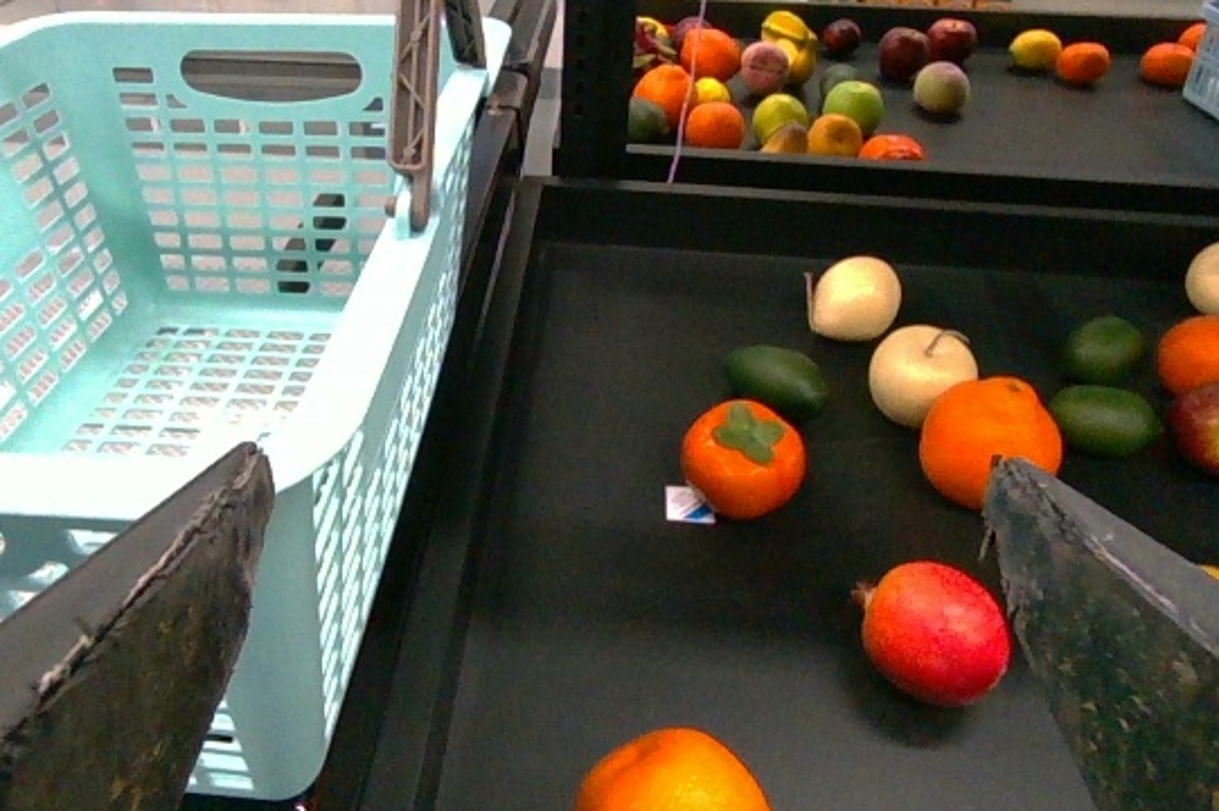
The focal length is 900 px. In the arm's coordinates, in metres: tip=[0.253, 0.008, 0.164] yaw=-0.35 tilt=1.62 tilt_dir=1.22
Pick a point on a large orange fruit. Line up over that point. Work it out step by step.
Large orange fruit: at (674, 776)
Spot straight below the gripper: below the image
Error right in the image ≈ 0.059 m
Error up in the image ≈ 0.182 m
Image right, in the arm's axes = (cos(yaw), sin(yaw)) = (cos(-0.35), sin(-0.35)) = (0.939, -0.343)
Image up, in the arm's axes = (-sin(yaw), cos(yaw)) = (0.343, 0.939)
Move = error right × image right + error up × image up = 0.059 × (0.939, -0.343) + 0.182 × (0.343, 0.939) = (0.118, 0.151) m
New position = tip + move = (0.253, 0.008) + (0.118, 0.151) = (0.371, 0.159) m
Length of the move = √(0.118² + 0.151²) = 0.192 m
Lined up to begin with (within 0.02 m)? 0.192 ≥ 0.02, so no
